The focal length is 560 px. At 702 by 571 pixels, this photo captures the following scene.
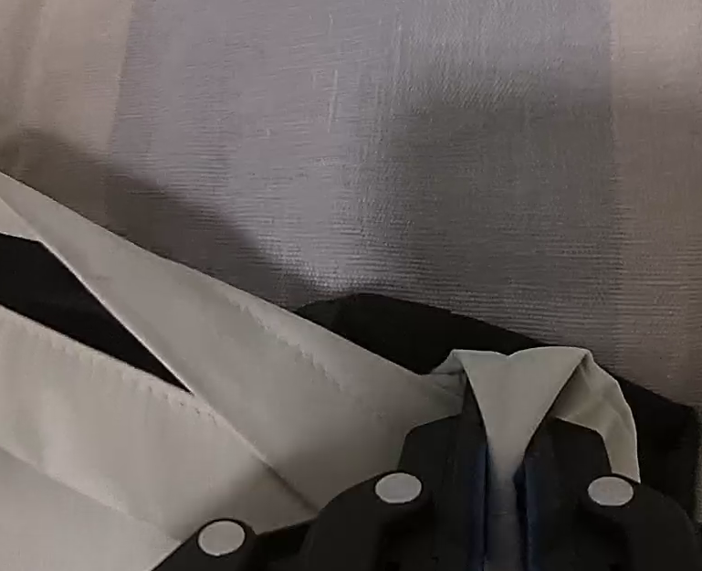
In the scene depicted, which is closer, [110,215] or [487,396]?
[487,396]

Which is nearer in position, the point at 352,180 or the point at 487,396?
the point at 487,396

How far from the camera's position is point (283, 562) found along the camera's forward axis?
0.077m

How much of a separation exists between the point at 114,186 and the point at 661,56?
177 millimetres

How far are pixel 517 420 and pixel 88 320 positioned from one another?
128 mm

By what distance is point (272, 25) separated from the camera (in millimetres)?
163

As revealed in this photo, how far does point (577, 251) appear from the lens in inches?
5.39

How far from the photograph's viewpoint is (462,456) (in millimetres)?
91

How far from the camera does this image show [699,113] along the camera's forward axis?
128mm

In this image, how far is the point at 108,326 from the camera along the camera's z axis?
0.156m

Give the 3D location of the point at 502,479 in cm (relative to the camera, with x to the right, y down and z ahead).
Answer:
(2.5, 3.4, 9.3)

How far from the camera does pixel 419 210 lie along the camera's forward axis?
0.487 feet

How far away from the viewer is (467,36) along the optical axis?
14.7cm

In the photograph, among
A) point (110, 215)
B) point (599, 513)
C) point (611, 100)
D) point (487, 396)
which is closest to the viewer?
point (599, 513)

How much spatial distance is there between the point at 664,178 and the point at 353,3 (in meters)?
0.105

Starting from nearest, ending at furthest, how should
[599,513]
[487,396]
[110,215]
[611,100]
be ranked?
[599,513] → [487,396] → [611,100] → [110,215]

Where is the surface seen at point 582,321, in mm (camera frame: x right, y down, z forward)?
(59, 10, 136)

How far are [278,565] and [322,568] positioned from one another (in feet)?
0.036

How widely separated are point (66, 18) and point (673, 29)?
219 millimetres

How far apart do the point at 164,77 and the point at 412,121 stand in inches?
3.39

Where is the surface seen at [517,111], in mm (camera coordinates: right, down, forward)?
(44, -47, 142)

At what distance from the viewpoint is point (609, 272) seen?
13.4 centimetres

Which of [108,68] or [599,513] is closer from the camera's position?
[599,513]
